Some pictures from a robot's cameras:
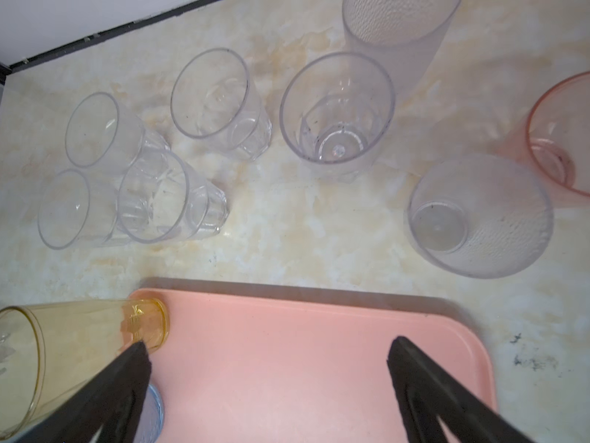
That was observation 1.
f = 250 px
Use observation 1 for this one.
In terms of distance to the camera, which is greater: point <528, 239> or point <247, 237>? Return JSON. {"estimate": "point <247, 237>"}
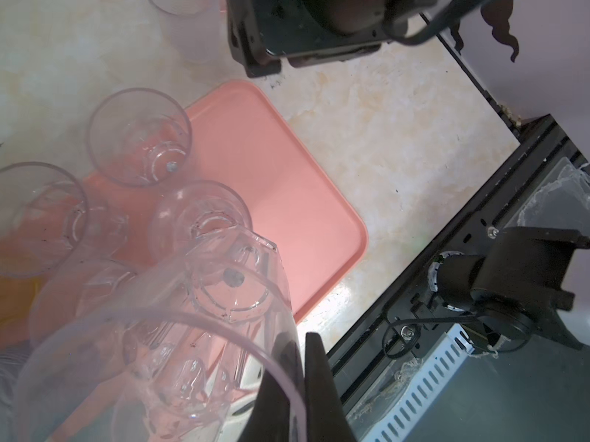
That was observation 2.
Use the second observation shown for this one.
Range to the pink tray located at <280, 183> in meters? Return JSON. {"estimate_m": 0.314}
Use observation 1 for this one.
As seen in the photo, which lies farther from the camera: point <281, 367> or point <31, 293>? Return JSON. {"estimate": "point <31, 293>"}
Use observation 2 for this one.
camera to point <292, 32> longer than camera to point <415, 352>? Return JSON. {"estimate": false}
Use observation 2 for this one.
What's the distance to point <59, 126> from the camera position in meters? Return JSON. {"estimate_m": 0.281}
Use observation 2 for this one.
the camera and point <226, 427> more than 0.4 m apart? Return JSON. {"estimate": false}
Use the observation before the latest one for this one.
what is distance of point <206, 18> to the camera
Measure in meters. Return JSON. {"estimate_m": 0.343}
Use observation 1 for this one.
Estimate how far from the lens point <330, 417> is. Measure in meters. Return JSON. {"estimate_m": 0.240}
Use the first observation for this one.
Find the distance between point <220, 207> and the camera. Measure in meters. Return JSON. {"estimate_m": 0.272}
